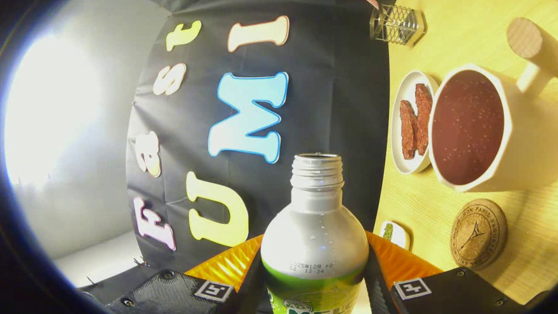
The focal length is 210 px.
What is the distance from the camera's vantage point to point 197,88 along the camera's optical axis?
2.572 ft

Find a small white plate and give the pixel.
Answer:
(403, 93)

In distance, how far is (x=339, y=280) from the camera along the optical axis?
0.283ft

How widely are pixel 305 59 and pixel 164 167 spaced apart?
2.478 feet

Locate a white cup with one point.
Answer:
(539, 136)

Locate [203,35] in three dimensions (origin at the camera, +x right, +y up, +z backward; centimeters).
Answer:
(-40.0, 66.1, -81.0)

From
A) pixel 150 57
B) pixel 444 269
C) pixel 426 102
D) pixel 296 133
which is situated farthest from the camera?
pixel 150 57

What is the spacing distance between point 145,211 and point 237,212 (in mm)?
620

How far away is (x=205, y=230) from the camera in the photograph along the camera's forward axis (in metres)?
0.745

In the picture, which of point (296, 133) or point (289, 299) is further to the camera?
point (296, 133)

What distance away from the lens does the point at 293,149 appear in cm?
64.4

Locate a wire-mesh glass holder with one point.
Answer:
(395, 25)

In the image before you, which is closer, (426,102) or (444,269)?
(444,269)

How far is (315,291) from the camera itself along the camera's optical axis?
3.44 inches

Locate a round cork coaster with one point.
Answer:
(478, 233)

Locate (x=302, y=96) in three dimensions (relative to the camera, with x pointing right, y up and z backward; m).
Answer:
(0.071, 0.221, -0.642)

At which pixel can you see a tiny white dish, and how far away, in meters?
(393, 231), 0.304 meters

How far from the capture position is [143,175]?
897 mm

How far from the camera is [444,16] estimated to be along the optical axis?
188 millimetres

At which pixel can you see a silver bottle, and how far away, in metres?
(315,239), 0.093 metres

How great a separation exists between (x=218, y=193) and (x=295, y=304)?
66.5cm

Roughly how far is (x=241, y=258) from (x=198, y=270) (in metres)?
0.028

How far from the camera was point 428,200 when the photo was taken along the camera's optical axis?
9.28 inches
